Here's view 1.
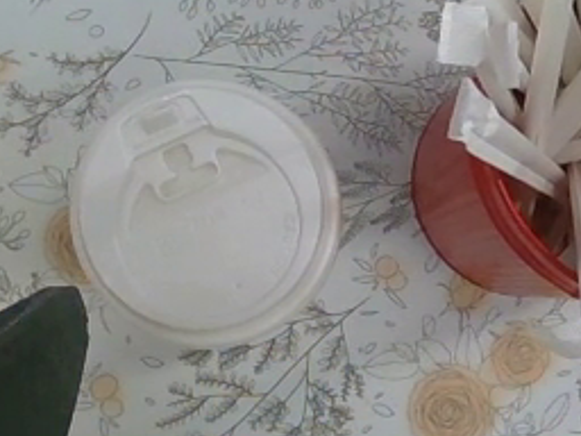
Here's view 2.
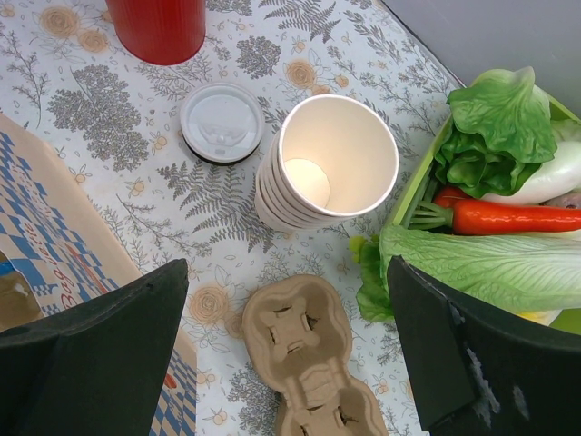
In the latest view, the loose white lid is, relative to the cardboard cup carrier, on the left.
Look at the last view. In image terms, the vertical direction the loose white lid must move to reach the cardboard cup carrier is down.
